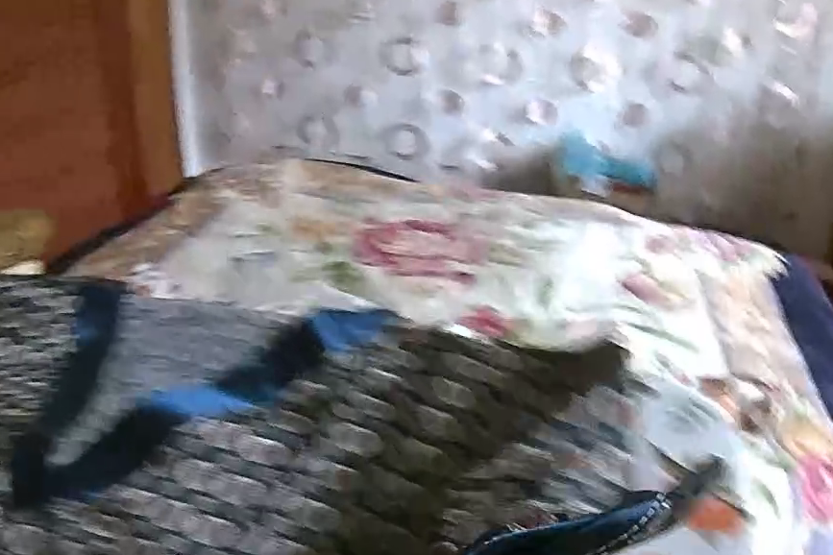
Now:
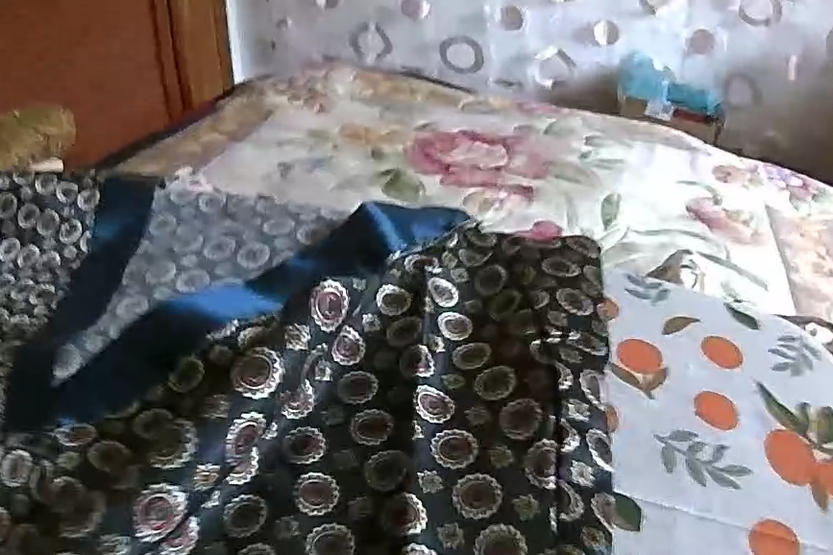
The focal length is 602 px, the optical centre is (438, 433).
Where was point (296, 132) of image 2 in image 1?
[247, 227]
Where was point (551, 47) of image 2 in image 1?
[489, 130]
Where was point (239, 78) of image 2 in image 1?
[191, 170]
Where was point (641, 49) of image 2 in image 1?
[576, 126]
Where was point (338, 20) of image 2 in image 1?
[286, 110]
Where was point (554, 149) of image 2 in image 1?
[492, 233]
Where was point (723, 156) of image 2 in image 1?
[655, 227]
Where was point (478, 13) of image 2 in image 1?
[419, 100]
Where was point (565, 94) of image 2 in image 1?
[504, 176]
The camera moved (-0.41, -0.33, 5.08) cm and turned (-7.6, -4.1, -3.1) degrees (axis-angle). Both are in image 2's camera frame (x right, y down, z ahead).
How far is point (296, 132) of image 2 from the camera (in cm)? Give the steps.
Match in image 1: (247, 227)
Lens distortion: too large to triangulate
Depth by eye ≈ 100.4 cm
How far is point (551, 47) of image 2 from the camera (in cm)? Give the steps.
Match in image 1: (489, 130)
Lens distortion: too large to triangulate
Depth by eye ≈ 158.9 cm
